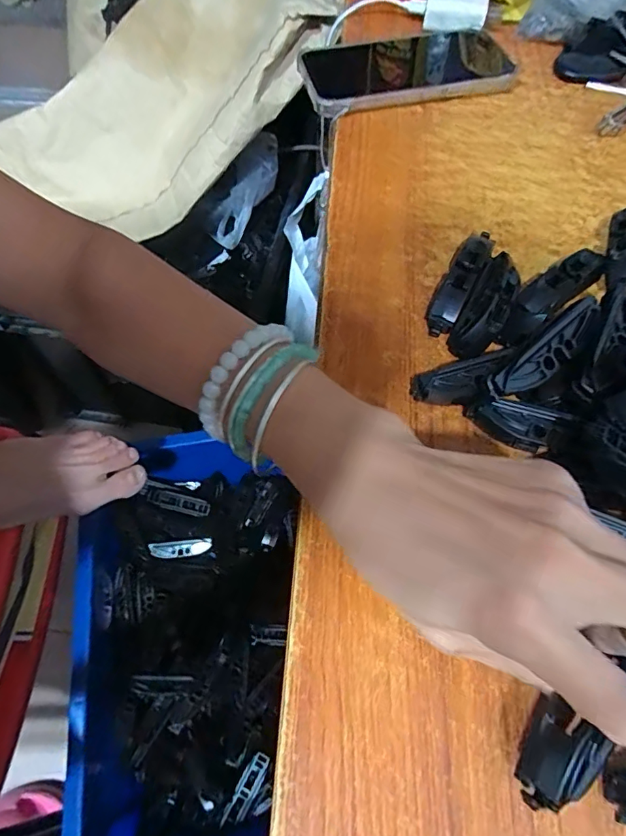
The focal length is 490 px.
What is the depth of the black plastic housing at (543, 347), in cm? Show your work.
Edge pixels: (494, 396), (596, 300)
Physical size ≈ 6.8 cm
Apparent size = √((596 − 494)² + (396 − 300)²) = 140 px
Distance = focal length × physical size ÷ apparent size = 490 × 6.8 ÷ 140 = 23.8 cm
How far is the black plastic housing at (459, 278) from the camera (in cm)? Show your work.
Edge pixels: (485, 232), (428, 335)
Physical size ≈ 7.0 cm
Apparent size = √((485 − 428)² + (335 − 232)²) = 118 px
Distance = focal length × physical size ÷ apparent size = 490 × 7.0 ÷ 118 = 29.1 cm
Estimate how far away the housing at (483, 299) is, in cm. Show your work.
Edge pixels: (510, 258), (458, 359)
Physical size ≈ 6.5 cm
Apparent size = √((510 − 458)² + (359 − 258)²) = 114 px
Distance = focal length × physical size ÷ apparent size = 490 × 6.5 ÷ 114 = 27.9 cm
